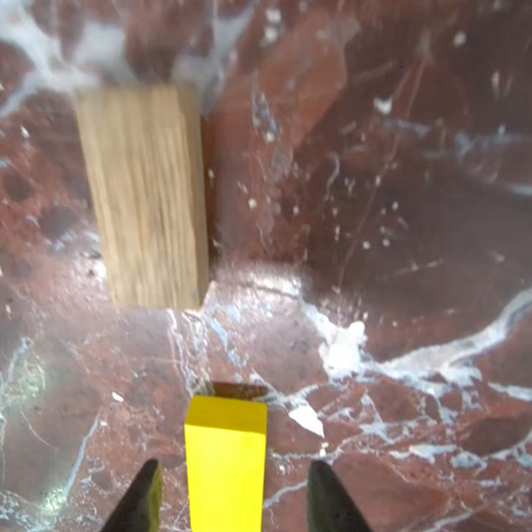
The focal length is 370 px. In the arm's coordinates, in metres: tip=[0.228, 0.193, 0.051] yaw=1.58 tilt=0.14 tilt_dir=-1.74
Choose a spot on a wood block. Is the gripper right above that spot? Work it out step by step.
Wood block: pixel (141, 124)
Going straight down, the gripper lands at: (253, 355)
Gap right in the picture: about -0.029 m
Gap up in the picture: about 0.076 m
Picture right, in the arm's axes = (cos(yaw), sin(yaw)) = (cos(1.58), sin(1.58)) = (-0.009, 1.000)
Picture up, in the arm's axes = (-sin(yaw), cos(yaw)) = (-1.000, -0.009)
Move = gap right * picture right + gap up * picture up = -0.029 * (-0.009, 1.000) + 0.076 * (-1.000, -0.009) = (-0.076, -0.030) m
New position = tip + move = (0.228, 0.193) + (-0.076, -0.030) = (0.152, 0.163) m
Length of the move = sqrt((-0.076)^2 + (-0.030)^2) = 0.082 m
Lined up (within 0.02 m)? 0.082 >= 0.02, so no
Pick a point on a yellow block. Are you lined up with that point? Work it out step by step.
Yellow block: pixel (224, 423)
Going straight down, the gripper lands at: (253, 355)
Gap right in the picture: about -0.009 m
Gap up in the picture: about -0.021 m
Picture right, in the arm's axes = (cos(yaw), sin(yaw)) = (cos(1.58), sin(1.58)) = (-0.009, 1.000)
Picture up, in the arm's axes = (-sin(yaw), cos(yaw)) = (-1.000, -0.009)
Move = gap right * picture right + gap up * picture up = -0.009 * (-0.009, 1.000) + (-0.021) * (-1.000, -0.009) = (0.021, -0.009) m
New position = tip + move = (0.228, 0.193) + (0.021, -0.009) = (0.249, 0.184) m
Length of the move = sqrt(0.021^2 + (-0.009)^2) = 0.023 m
Lined up (within 0.02 m)? 0.023 >= 0.02, so no
